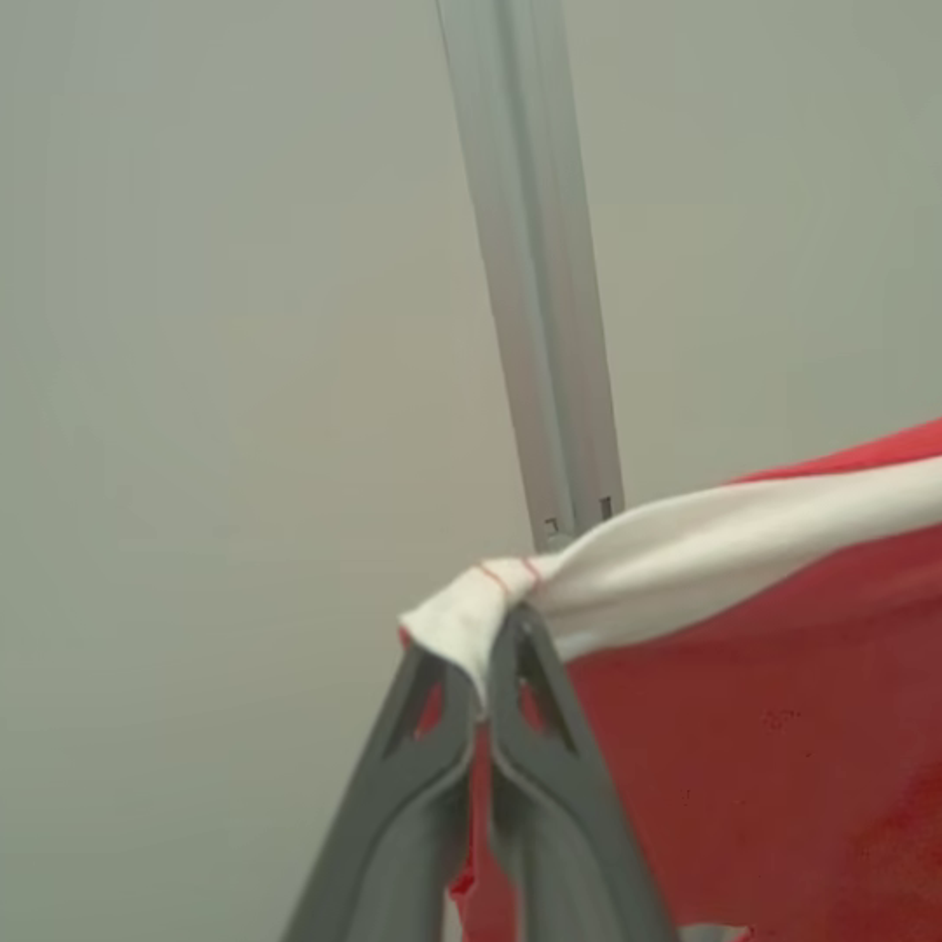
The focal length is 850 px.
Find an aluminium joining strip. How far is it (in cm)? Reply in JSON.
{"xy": [541, 330], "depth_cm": 49.6}
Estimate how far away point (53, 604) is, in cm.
45.9
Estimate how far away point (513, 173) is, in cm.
46.8
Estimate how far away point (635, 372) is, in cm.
52.8
